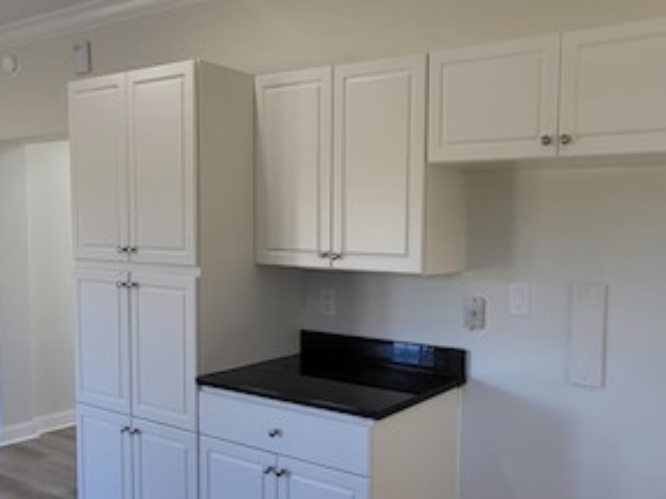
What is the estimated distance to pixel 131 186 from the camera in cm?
287

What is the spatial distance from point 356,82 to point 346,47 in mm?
417

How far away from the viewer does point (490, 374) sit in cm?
257

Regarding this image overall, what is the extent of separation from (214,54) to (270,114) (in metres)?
0.74

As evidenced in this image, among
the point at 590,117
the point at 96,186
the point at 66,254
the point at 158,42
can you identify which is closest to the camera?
the point at 590,117

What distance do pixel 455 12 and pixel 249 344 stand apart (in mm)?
1531

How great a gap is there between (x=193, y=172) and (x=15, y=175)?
2.59 meters

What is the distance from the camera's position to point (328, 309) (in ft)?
9.98

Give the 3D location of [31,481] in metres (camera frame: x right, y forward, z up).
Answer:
(-1.72, 4.07, -1.34)

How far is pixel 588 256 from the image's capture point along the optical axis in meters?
2.34

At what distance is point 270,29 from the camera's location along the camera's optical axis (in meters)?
3.14

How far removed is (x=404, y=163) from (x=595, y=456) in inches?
47.8

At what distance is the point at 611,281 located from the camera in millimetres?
2295

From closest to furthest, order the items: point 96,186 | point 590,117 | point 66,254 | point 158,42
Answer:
point 590,117, point 96,186, point 158,42, point 66,254

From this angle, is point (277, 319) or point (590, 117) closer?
point (590, 117)

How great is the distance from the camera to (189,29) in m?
3.47

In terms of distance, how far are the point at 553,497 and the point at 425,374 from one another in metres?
0.65

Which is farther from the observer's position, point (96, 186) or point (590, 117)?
point (96, 186)

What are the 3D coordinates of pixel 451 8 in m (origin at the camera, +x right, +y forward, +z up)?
(0.45, 2.62, 0.89)

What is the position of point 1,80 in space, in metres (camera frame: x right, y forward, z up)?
(-2.01, 4.49, 1.03)

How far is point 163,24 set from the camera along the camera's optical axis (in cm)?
358

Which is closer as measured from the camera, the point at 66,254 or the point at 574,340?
the point at 574,340

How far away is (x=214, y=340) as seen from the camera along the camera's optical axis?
2.74 meters
